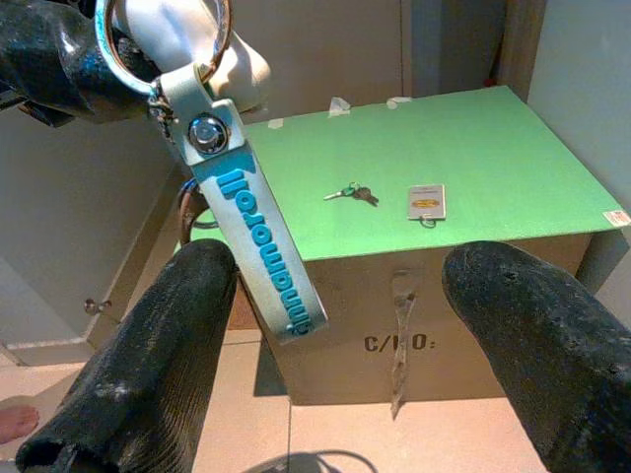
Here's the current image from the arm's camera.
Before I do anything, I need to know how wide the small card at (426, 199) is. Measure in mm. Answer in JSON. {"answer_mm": 50}
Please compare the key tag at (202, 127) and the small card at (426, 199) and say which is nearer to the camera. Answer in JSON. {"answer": "key tag"}
